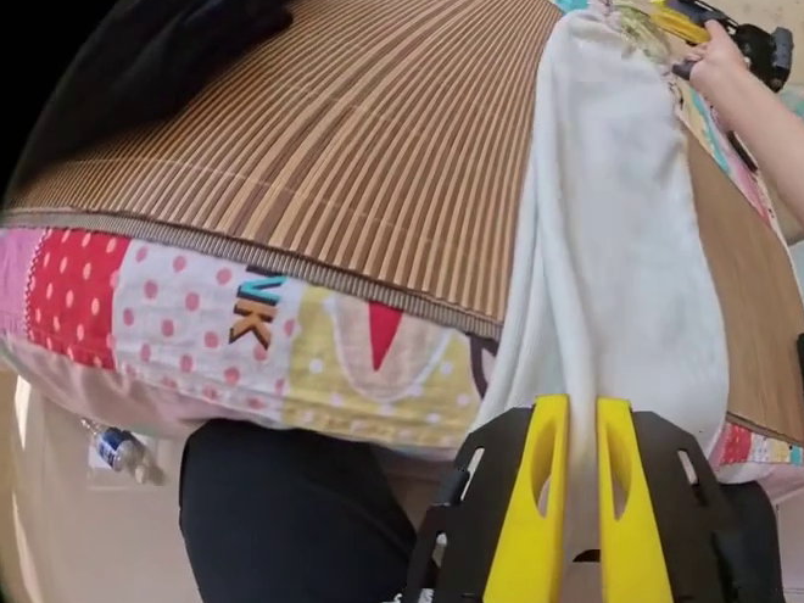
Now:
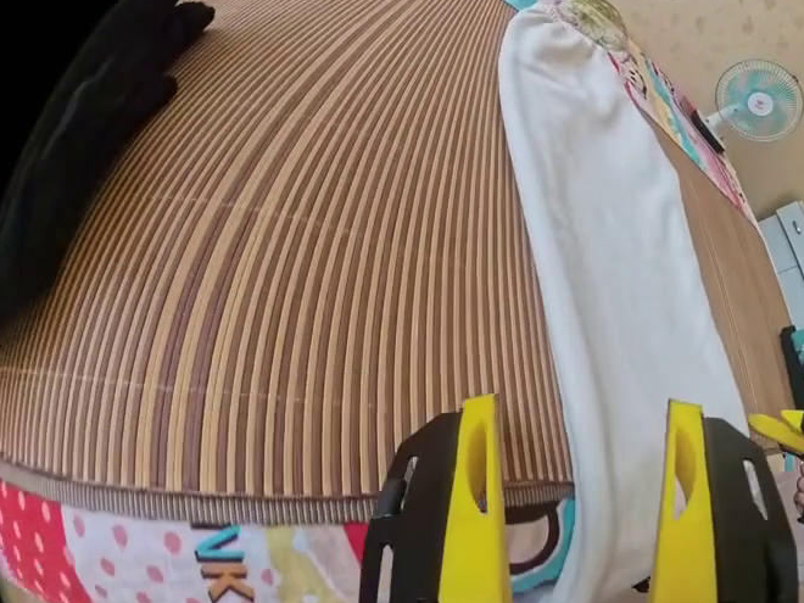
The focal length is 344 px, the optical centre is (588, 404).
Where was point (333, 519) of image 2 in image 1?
[364, 294]
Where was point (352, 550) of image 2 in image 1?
[369, 328]
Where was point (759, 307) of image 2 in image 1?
[777, 309]
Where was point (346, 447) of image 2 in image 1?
[390, 253]
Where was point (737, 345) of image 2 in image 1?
[748, 327]
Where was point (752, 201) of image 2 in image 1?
[781, 219]
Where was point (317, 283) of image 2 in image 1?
[394, 157]
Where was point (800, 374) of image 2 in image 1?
out of view
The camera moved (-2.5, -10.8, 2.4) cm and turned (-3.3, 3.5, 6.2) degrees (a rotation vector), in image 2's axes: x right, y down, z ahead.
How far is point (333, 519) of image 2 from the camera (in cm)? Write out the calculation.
Same point in image 1: (364, 294)
Lens distortion: too large to triangulate
Estimated depth ~ 12.7 cm
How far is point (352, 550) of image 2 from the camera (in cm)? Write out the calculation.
Same point in image 1: (369, 328)
Lens distortion: too large to triangulate
Estimated depth ~ 13.4 cm
